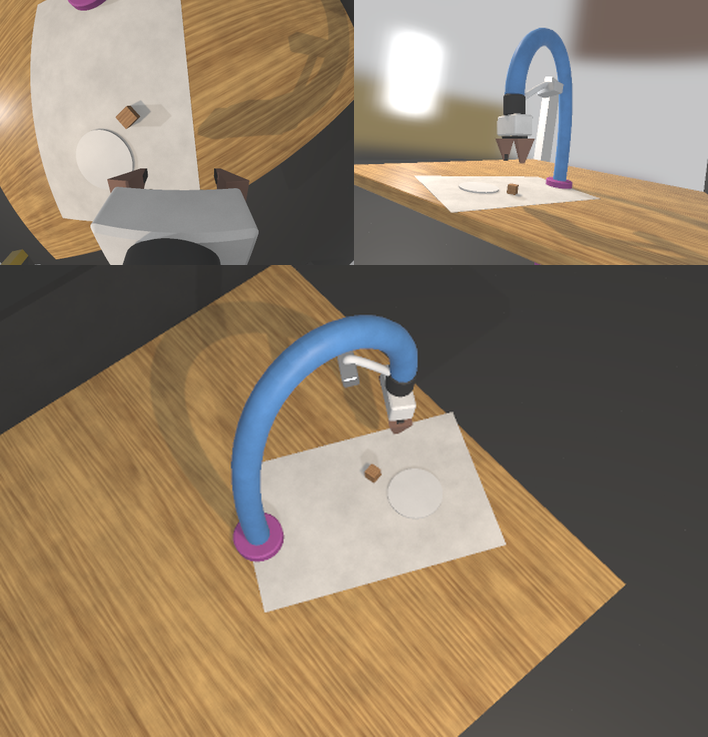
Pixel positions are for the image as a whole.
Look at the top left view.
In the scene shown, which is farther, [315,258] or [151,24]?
[315,258]

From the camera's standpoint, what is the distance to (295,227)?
1.178 metres

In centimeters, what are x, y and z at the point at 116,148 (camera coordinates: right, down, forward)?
(-9.2, 2.5, 25.7)

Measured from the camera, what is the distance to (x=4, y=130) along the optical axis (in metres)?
0.257

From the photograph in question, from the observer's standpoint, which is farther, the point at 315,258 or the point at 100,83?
the point at 315,258

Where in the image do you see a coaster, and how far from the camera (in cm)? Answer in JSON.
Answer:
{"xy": [102, 157], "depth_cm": 26.0}

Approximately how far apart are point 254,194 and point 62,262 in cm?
207.1

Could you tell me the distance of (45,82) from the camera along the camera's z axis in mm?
240

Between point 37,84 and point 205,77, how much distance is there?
0.971ft

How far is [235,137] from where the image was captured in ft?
0.852

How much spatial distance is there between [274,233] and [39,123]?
5.513 feet

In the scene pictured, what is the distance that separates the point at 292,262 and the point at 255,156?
84.14 inches

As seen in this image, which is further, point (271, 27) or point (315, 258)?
point (315, 258)

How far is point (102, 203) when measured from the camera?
280 millimetres

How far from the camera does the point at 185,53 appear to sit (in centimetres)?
23.5

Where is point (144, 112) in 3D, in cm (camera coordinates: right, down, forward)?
(-4.7, -2.8, 25.2)

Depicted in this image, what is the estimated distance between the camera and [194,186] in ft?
0.897

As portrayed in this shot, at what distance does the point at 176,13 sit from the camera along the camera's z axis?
0.732 feet

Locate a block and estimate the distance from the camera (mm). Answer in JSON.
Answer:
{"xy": [127, 117], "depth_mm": 230}
